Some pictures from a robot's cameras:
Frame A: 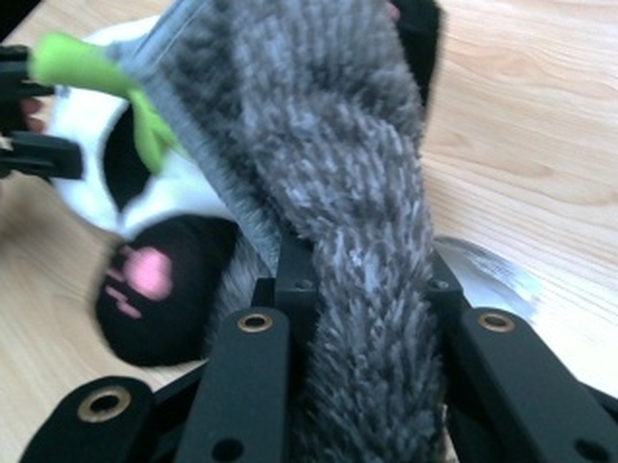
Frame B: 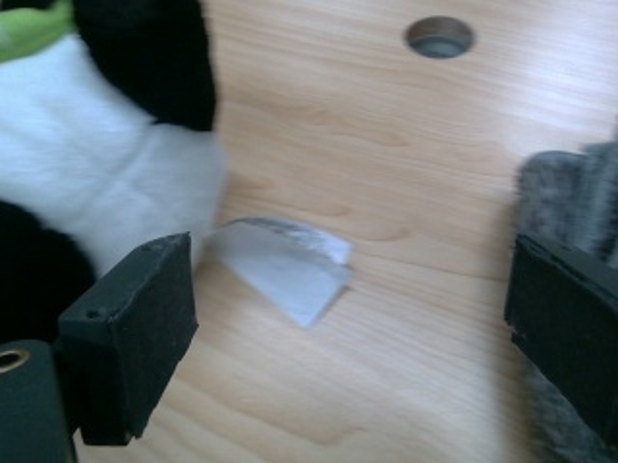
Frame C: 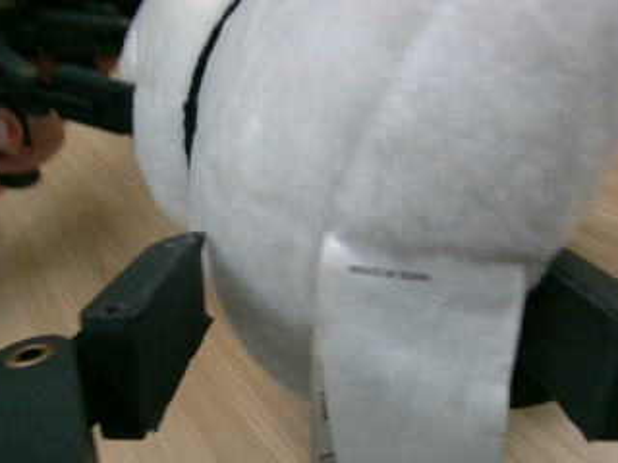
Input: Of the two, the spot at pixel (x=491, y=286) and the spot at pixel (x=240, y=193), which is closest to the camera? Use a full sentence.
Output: In the depth comparison of the spot at pixel (x=491, y=286) and the spot at pixel (x=240, y=193), the closer one is the spot at pixel (x=491, y=286).
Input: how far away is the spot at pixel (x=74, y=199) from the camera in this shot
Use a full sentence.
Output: From the lens, the spot at pixel (x=74, y=199) is about 36.4 centimeters away.
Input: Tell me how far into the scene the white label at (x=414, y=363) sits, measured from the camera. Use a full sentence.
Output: Relative to the camera, the white label at (x=414, y=363) sits at a depth of 8.3 centimeters.
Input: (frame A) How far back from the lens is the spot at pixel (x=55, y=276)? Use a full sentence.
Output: The distance between the lens and the spot at pixel (x=55, y=276) is 30.2 centimeters.
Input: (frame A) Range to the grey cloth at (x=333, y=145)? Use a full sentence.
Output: The grey cloth at (x=333, y=145) has a depth from the camera of 8.6 centimeters.
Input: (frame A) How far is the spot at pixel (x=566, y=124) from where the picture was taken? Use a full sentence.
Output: The range from the camera to the spot at pixel (x=566, y=124) is 22.4 centimeters.
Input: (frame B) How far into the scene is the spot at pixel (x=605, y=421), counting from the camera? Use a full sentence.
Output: Along the camera's viewing axis, the spot at pixel (x=605, y=421) is 6.7 centimeters out.
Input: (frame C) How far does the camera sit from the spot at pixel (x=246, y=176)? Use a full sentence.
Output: The range from the camera to the spot at pixel (x=246, y=176) is 9.7 centimeters.
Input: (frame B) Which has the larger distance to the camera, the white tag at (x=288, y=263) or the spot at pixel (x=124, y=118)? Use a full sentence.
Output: Depth comparison of the white tag at (x=288, y=263) and the spot at pixel (x=124, y=118): the farther is the white tag at (x=288, y=263).
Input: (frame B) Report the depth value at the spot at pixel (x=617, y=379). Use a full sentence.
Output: In camera coordinates, the spot at pixel (x=617, y=379) has a depth of 6.5 centimeters.
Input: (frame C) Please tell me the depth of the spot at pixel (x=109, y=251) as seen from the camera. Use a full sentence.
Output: Relative to the camera, the spot at pixel (x=109, y=251) sits at a depth of 30.9 centimeters.
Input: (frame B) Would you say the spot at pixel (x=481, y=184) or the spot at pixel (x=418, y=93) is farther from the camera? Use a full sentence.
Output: In terms of distance to the camera, between the spot at pixel (x=481, y=184) and the spot at pixel (x=418, y=93) the larger belongs to the spot at pixel (x=418, y=93).
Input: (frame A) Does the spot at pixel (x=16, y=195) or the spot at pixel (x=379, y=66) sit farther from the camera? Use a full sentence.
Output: Out of the spot at pixel (x=16, y=195) and the spot at pixel (x=379, y=66), the one further from the camera is the spot at pixel (x=16, y=195).
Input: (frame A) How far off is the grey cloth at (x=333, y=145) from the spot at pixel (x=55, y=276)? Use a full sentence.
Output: The grey cloth at (x=333, y=145) lies at a distance from the spot at pixel (x=55, y=276) of about 28.9 centimeters.
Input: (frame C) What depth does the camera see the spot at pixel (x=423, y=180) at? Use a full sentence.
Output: In camera coordinates, the spot at pixel (x=423, y=180) has a depth of 7.4 centimeters.
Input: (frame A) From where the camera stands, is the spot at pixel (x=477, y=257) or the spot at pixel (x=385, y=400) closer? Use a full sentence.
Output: In the comparison between the spot at pixel (x=477, y=257) and the spot at pixel (x=385, y=400), the closer to the camera is the spot at pixel (x=385, y=400).
